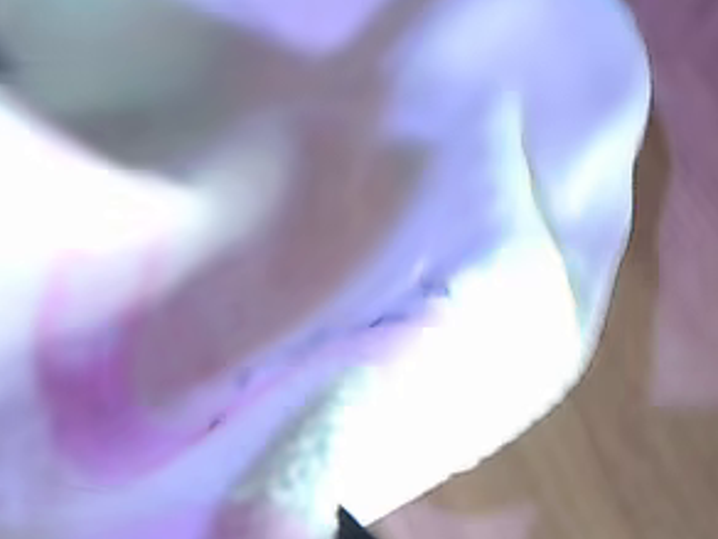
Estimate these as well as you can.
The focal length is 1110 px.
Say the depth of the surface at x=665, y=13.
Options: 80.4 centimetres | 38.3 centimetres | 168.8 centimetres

38.3 centimetres

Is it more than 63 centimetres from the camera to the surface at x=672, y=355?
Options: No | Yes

No

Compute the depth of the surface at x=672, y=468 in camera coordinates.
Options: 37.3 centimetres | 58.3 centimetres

37.3 centimetres

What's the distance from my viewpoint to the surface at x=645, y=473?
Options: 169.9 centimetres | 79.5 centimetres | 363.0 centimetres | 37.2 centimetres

37.2 centimetres

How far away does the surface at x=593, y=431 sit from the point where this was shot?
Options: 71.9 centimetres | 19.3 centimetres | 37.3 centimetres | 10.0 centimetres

37.3 centimetres

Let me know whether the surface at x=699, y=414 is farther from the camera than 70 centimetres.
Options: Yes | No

No

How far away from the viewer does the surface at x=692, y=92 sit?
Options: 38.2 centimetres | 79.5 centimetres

38.2 centimetres

